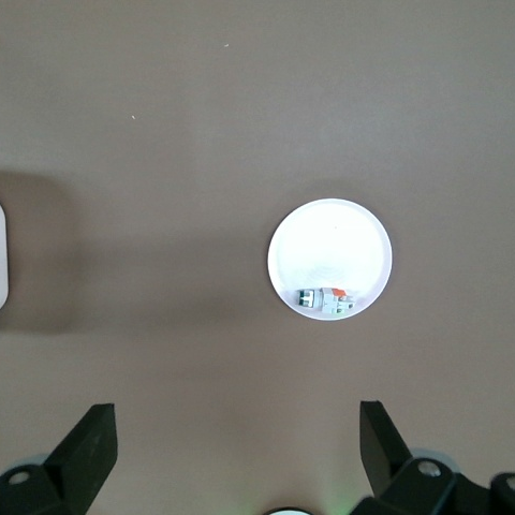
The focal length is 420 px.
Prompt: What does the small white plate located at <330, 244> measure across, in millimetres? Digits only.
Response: 184

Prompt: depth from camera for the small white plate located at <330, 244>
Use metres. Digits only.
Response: 0.629

